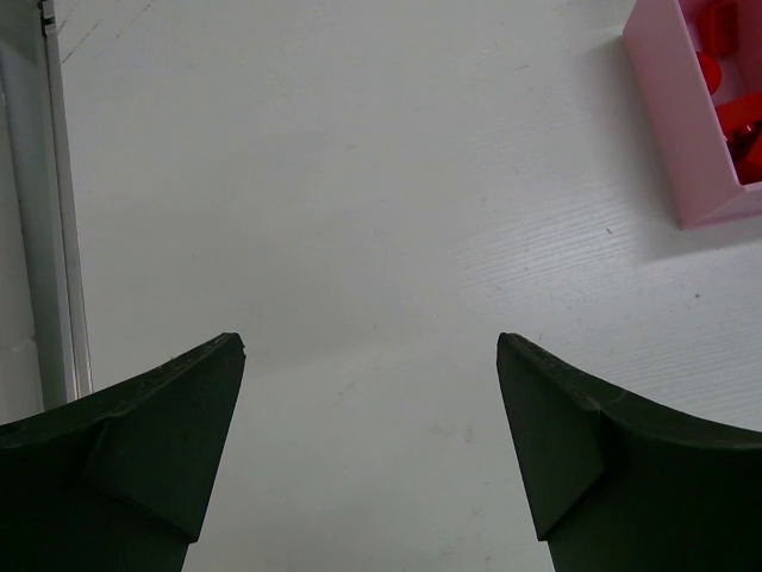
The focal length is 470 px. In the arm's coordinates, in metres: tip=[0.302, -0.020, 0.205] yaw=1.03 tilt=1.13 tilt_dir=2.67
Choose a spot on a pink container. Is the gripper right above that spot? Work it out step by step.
Pink container: at (662, 41)
Spot straight below the gripper: (417, 376)
Gap right in the image ≈ 0.174 m
Gap up in the image ≈ 0.214 m
Image right, in the arm's axes = (cos(yaw), sin(yaw)) = (cos(1.03), sin(1.03)) = (0.515, 0.857)
Image up, in the arm's axes = (-sin(yaw), cos(yaw)) = (-0.857, 0.515)
Move = gap right × image right + gap up × image up = 0.174 × (0.515, 0.857) + 0.214 × (-0.857, 0.515) = (-0.094, 0.259) m
New position = tip + move = (0.302, -0.020) + (-0.094, 0.259) = (0.208, 0.239) m
Distance to move = √((-0.094)² + 0.259²) = 0.276 m
Lined up (within 0.02 m)? 0.276 ≥ 0.02, so no
